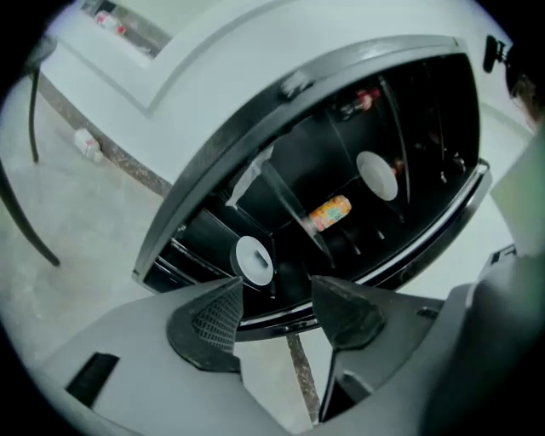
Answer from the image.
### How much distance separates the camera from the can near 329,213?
About 0.323 meters

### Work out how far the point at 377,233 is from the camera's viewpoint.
About 0.269 meters

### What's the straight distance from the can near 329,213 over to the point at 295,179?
About 0.153 meters

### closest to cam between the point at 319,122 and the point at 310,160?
The point at 319,122

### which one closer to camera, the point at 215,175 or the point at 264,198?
The point at 215,175

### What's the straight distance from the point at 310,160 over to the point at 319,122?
About 0.111 meters

